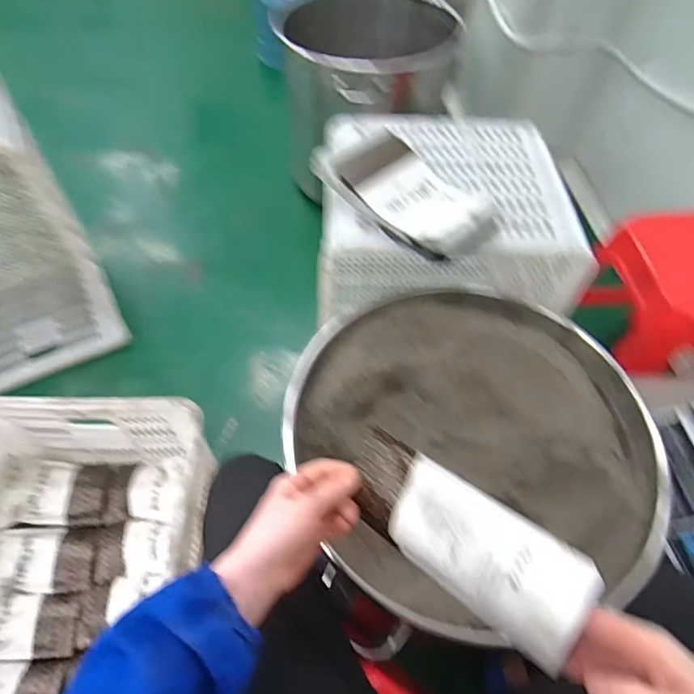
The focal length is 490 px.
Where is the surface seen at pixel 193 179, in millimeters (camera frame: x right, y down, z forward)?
(-648, -709, 2080)

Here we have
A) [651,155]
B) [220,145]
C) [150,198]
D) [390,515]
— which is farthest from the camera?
[220,145]

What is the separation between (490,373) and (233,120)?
1.836 meters

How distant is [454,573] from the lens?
1.346ft

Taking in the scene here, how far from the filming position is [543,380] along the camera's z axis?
2.633 feet

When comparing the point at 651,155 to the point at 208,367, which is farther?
the point at 651,155

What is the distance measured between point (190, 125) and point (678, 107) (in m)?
1.828

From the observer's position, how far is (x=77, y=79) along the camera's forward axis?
212.0 cm

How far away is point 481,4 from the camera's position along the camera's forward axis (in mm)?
1725

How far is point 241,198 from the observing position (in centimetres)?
196.6

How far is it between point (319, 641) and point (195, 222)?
1634mm

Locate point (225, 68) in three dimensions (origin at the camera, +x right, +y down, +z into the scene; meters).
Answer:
(-0.545, -1.248, 2.205)

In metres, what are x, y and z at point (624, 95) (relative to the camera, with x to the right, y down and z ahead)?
(0.875, -0.796, 1.555)

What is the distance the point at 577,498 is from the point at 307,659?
0.475 metres

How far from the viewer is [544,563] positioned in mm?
365

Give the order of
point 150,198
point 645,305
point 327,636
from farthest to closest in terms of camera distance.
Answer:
1. point 150,198
2. point 645,305
3. point 327,636

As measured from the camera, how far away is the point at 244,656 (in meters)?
0.374

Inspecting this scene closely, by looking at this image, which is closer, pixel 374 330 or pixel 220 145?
pixel 374 330

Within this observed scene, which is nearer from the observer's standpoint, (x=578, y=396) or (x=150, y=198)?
(x=578, y=396)

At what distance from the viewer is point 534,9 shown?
161.2 centimetres

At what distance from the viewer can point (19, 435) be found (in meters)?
0.993

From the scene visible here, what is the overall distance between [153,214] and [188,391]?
0.858 meters

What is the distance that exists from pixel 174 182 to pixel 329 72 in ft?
2.574
